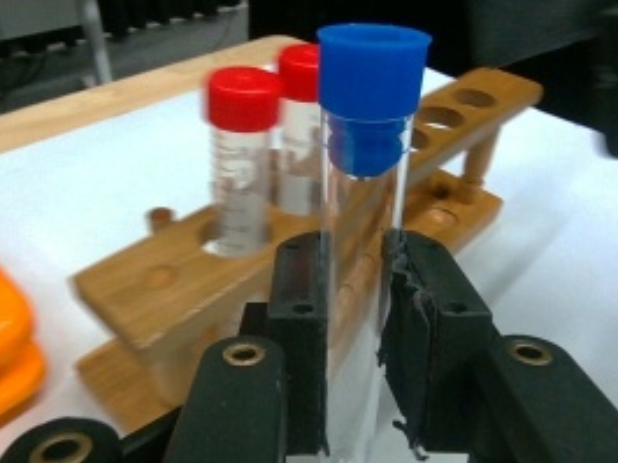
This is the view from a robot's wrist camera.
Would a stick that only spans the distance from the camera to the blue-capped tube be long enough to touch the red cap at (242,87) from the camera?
no
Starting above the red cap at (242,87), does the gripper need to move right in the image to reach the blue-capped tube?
yes
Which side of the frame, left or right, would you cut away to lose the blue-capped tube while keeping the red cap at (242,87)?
right
